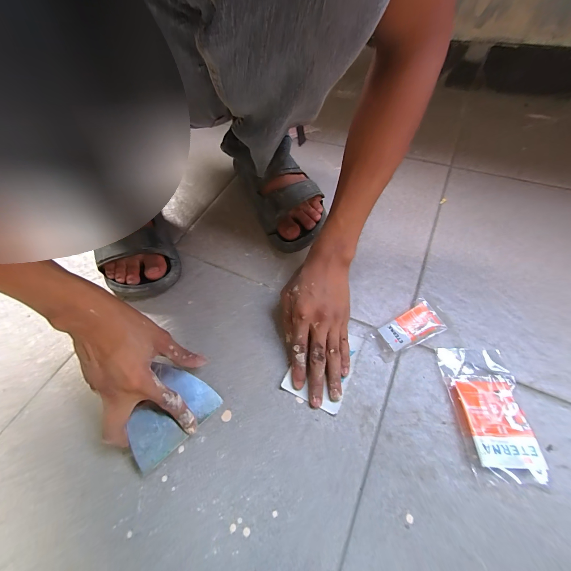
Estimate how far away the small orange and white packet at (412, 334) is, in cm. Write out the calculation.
Edges: (378, 344), (436, 313)
True span ≈ 8.5 cm
Apparent span = √((436 − 378)² + (344 − 313)²) = 66 px
Focal length ≈ 260 px
Depth = focal length × true span / apparent span = 260 × 8.5 / 66 = 33.5 cm
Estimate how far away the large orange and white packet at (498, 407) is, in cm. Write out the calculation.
Edges: (467, 349), (518, 484)
True span ≈ 15.7 cm
Apparent span = √((518 − 467)² + (484 − 349)²) = 144 px
Depth = focal length × true span / apparent span = 260 × 15.7 / 144 = 28.3 cm
